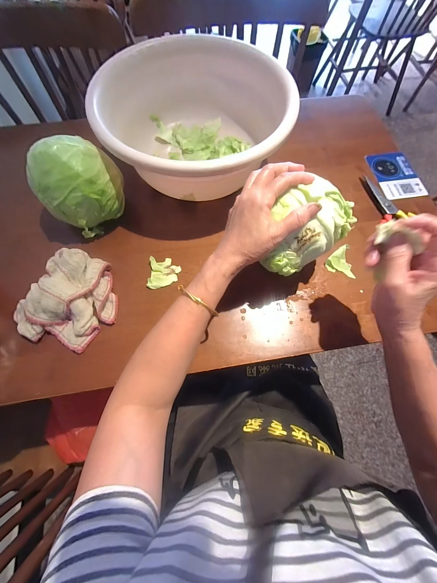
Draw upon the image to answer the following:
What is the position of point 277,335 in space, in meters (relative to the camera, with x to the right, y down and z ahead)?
(0.092, 0.069, 0.352)

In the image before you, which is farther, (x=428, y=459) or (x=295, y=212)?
(x=428, y=459)

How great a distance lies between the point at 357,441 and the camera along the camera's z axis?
94.0cm

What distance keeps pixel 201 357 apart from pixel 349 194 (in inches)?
17.41

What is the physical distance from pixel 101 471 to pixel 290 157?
60.2 cm

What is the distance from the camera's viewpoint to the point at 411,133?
1778mm

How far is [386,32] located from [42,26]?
6.183ft

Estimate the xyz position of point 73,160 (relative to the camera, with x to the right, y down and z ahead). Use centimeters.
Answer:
(-20.8, -18.8, 32.2)

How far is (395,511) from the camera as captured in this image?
0.195 m

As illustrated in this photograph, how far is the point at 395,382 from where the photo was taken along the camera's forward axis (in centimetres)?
29.9

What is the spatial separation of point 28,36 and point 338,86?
195.2 centimetres

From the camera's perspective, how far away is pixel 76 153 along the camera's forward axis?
32.4cm

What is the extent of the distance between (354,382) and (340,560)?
1.031 m

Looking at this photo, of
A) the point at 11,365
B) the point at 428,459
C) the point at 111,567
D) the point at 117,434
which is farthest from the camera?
the point at 11,365

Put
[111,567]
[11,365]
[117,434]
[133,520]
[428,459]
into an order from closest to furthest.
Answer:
[111,567] → [133,520] → [117,434] → [428,459] → [11,365]

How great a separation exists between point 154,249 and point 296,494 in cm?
37.9

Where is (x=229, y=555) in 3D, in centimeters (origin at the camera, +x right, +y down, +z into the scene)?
(0.9, 21.9, 18.7)

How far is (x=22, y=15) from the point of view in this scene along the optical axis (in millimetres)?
447

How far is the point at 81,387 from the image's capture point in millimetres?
327

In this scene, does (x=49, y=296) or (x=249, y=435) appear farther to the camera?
(x=249, y=435)

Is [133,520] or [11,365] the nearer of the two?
[133,520]

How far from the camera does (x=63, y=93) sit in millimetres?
568

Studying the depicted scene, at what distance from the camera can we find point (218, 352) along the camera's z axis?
1.127 ft
